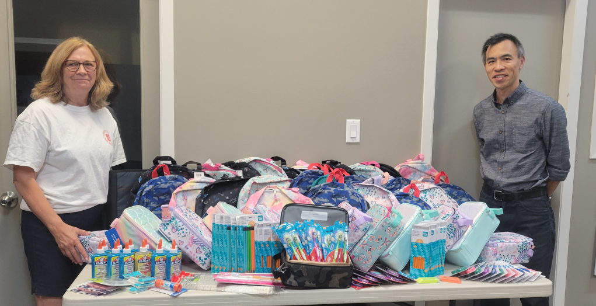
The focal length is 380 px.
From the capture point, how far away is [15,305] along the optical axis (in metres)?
2.27

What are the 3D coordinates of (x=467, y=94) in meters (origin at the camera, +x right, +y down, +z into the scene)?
(1.32, -0.45, 2.92)

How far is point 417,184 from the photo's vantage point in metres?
2.30

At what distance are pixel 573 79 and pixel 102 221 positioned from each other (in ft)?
11.3

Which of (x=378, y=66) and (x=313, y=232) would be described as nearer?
(x=313, y=232)

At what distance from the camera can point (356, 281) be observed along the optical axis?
57.5 inches

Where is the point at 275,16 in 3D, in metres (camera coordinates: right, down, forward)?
(-0.15, -0.94, 2.60)

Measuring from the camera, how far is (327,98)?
2697mm

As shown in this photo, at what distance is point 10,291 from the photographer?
7.32ft

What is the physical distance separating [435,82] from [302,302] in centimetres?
212

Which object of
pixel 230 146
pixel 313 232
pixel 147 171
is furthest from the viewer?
pixel 230 146

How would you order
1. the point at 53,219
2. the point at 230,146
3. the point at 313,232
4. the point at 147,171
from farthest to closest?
the point at 230,146
the point at 147,171
the point at 53,219
the point at 313,232

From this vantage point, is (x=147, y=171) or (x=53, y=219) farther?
(x=147, y=171)

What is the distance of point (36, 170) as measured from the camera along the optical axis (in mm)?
1808

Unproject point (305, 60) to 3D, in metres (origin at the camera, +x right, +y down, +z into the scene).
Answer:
(0.05, -0.65, 2.66)

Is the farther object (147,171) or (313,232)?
(147,171)

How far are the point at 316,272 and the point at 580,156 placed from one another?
267 cm

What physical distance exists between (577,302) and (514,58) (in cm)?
211

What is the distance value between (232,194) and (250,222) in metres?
0.60

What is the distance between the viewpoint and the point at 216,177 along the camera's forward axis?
2.30 meters

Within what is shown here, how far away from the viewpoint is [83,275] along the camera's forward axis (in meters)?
1.51

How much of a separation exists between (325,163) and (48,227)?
1596 millimetres

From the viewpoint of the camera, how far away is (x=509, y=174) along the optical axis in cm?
251
